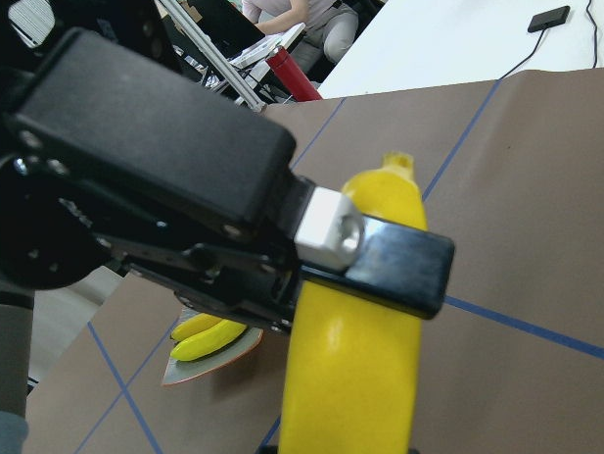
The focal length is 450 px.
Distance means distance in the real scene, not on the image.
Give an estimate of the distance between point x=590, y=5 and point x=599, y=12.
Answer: Around 39 mm, point to point.
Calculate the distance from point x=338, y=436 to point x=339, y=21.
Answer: Approximately 2473 mm.
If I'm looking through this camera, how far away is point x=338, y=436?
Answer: 124 mm.
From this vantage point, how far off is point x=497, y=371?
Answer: It's about 463 mm away.
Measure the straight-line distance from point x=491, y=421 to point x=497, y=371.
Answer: It's about 50 mm.
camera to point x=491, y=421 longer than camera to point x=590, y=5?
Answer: no
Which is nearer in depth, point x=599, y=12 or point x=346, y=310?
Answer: That's point x=346, y=310.
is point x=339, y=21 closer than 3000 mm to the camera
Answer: yes
